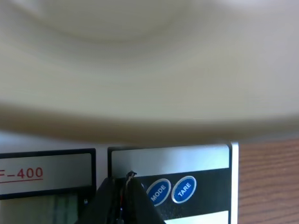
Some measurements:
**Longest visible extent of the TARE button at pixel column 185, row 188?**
1.6 cm

